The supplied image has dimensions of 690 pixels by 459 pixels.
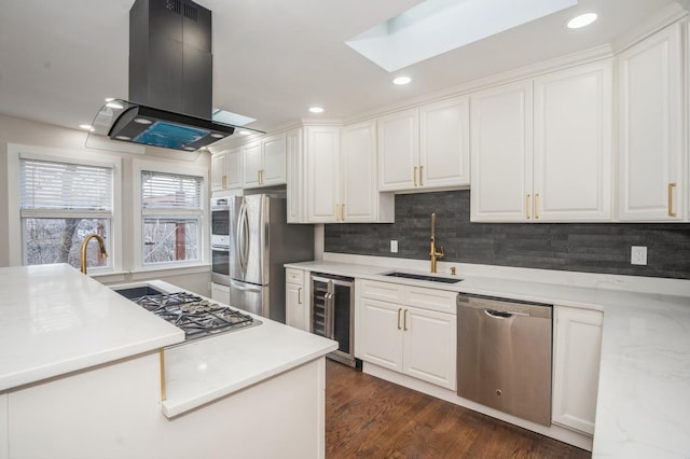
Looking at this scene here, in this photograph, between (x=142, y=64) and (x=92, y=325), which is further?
(x=142, y=64)

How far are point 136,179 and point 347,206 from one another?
8.66ft

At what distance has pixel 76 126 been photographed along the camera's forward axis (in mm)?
3576

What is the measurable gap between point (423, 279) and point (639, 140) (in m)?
1.72

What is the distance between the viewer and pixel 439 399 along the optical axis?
258 cm

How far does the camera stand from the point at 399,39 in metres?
2.36

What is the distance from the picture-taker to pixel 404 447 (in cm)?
202

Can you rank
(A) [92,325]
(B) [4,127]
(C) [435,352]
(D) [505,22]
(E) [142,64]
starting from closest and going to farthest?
(A) [92,325], (E) [142,64], (D) [505,22], (C) [435,352], (B) [4,127]

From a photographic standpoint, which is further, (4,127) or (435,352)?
(4,127)

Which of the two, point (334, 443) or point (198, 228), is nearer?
point (334, 443)

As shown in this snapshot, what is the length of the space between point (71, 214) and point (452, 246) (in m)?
3.98

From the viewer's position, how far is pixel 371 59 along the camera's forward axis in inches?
87.6

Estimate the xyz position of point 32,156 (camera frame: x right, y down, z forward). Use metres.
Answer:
(-3.15, -0.73, 3.37)

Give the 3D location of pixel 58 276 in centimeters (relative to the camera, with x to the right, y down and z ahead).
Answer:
(-152, 25, 177)

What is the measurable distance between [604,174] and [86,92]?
383 centimetres

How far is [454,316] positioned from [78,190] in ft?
13.4

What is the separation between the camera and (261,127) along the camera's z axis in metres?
3.85

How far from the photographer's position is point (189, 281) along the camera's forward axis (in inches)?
176

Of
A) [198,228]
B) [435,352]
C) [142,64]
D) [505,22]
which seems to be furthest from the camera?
[198,228]

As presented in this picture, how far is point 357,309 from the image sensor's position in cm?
304

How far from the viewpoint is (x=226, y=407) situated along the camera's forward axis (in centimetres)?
108

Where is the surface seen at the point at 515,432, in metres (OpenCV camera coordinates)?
(1.11, 1.32, 2.16)

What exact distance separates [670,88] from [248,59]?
2.39 meters
